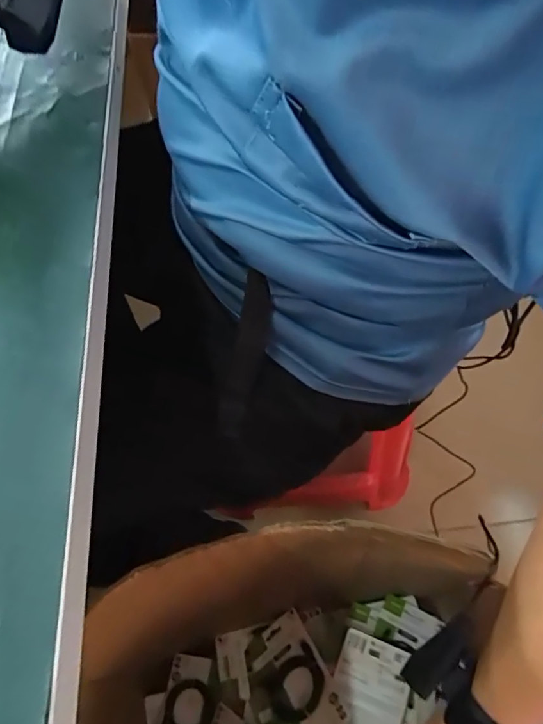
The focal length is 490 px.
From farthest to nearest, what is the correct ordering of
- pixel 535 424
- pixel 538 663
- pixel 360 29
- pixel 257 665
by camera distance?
pixel 535 424
pixel 257 665
pixel 538 663
pixel 360 29

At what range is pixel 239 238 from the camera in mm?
351

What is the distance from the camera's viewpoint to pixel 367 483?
83.9 centimetres

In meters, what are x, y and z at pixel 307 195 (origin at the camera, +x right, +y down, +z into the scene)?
(0.018, -0.083, 0.254)

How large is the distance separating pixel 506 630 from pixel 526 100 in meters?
0.344

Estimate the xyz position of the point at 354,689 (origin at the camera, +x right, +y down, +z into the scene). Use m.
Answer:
(0.115, 0.455, 0.642)

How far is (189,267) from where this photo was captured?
0.446 metres

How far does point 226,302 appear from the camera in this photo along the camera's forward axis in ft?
1.406

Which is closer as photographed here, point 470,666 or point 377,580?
point 470,666

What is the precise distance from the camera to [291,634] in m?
0.719

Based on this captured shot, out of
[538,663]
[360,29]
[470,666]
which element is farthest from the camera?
[470,666]

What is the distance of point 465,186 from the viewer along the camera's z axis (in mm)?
199

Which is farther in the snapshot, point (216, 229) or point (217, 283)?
point (217, 283)

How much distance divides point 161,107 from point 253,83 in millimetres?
178

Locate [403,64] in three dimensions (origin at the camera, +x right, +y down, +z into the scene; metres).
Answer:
(0.046, -0.103, 0.178)

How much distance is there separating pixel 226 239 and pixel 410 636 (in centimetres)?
70.2

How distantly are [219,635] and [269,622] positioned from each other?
90 millimetres

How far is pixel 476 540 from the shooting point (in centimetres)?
83.8

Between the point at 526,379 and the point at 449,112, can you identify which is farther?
the point at 526,379

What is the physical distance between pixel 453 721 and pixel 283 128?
41.9 centimetres

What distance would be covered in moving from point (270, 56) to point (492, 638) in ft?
1.325

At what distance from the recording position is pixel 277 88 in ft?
0.669

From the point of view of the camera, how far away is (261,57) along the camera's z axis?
20.4 cm
